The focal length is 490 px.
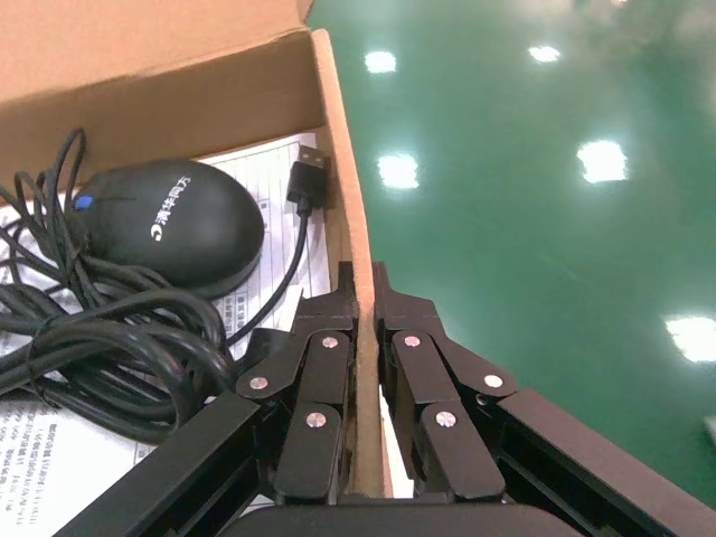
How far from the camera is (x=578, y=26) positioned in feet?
1.685

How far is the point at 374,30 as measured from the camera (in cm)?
52.1

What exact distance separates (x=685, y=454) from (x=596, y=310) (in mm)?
100

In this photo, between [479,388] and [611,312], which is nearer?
[479,388]

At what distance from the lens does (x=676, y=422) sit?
12.12 inches

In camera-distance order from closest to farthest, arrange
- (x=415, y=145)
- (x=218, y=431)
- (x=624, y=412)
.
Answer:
(x=218, y=431)
(x=624, y=412)
(x=415, y=145)

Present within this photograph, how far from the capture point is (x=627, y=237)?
0.374 meters

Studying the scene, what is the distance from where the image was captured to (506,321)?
13.47 inches

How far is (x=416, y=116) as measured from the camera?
1.474 feet

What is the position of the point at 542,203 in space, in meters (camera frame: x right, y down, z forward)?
(0.145, -0.052, 0.393)

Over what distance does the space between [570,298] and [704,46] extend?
33.0 cm

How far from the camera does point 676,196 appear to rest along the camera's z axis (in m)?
0.391

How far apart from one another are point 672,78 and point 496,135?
18.3cm

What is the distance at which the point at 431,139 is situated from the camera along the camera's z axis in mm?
434

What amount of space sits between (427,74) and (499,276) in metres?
0.232

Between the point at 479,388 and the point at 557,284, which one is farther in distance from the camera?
the point at 557,284

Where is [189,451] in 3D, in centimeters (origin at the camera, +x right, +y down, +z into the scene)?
(-2.8, 3.1, 8.0)

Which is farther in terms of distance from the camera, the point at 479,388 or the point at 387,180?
the point at 387,180

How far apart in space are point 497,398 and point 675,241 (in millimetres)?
349

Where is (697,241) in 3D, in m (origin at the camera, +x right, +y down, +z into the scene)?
(0.251, -0.020, 0.371)

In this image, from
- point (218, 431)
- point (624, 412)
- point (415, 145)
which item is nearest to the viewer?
point (218, 431)

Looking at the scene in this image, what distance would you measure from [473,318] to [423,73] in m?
0.265

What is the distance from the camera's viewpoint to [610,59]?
481 millimetres
